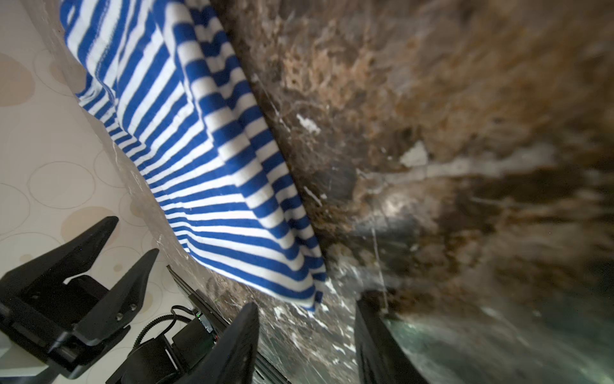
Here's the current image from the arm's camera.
Question: Please find the distance between the striped cloth @ (x=167, y=92) and the gripper's fingertips. (in meters) Reply in plain English.
Answer: Close to 0.116 meters.

